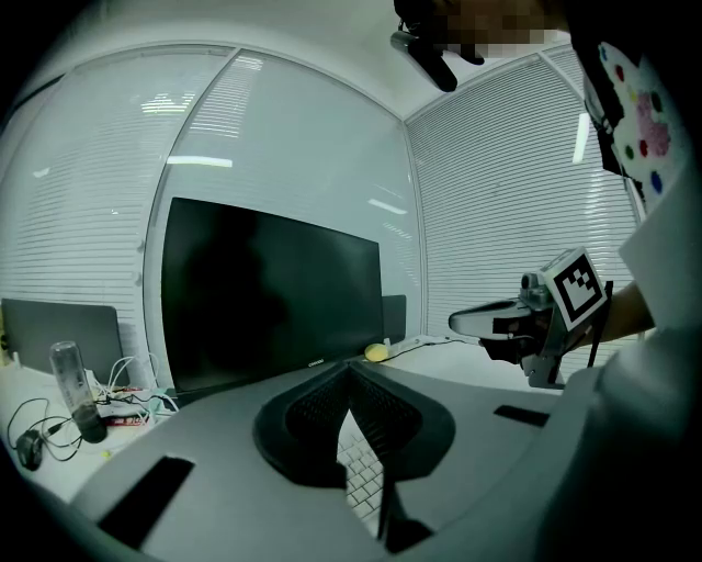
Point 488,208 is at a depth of 0.58 meters.
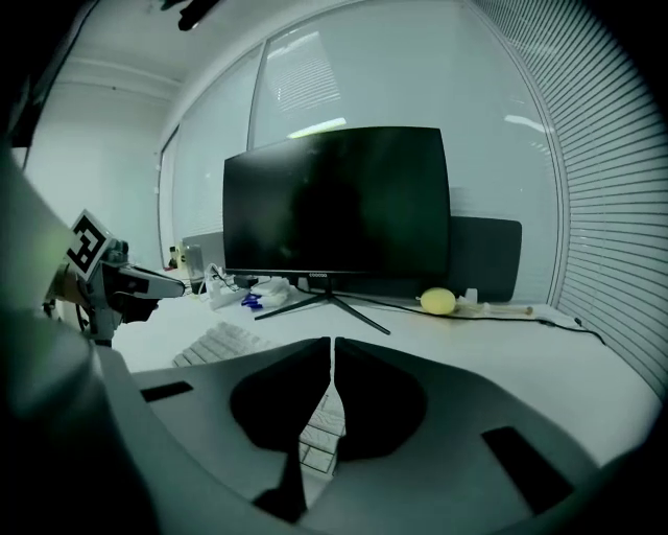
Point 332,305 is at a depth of 0.47 meters.
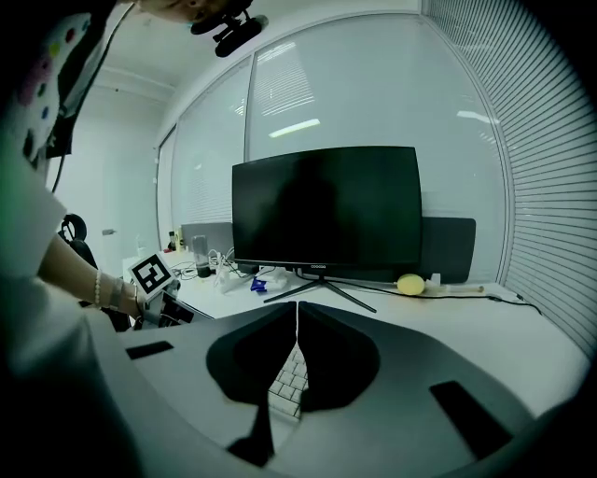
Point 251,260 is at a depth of 0.49 meters.
